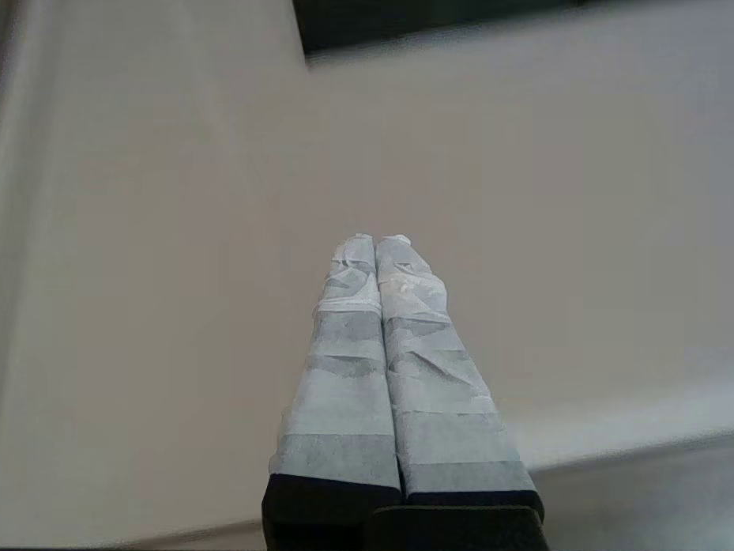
distance camera pixel (170, 186) Roughly 30.2 cm
distance camera the beige counter seen at (536, 231) Roughly 27.6 cm
distance camera pixel (88, 111) Roughly 33.7 cm
